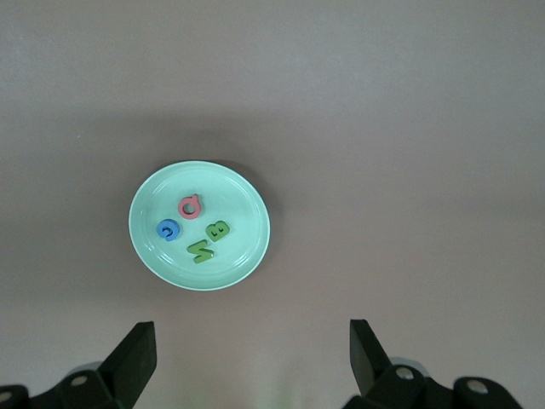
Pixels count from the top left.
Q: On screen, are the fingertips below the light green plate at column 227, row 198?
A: Yes.
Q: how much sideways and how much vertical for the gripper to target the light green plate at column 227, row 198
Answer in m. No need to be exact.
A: 0.05 metres left, then 0.03 metres up.
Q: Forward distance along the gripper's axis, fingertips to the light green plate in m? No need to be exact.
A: 0.32 metres.
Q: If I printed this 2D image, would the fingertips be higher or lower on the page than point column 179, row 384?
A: Higher.
